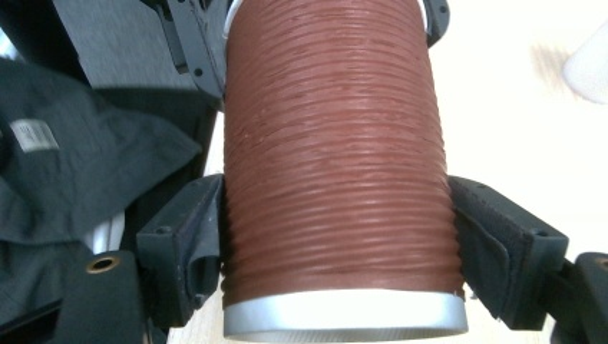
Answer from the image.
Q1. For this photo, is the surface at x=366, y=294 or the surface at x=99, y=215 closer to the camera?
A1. surface at x=366, y=294

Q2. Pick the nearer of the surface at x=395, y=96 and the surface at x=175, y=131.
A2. surface at x=395, y=96

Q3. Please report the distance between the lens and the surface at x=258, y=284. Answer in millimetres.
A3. 70

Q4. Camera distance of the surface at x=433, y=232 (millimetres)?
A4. 71

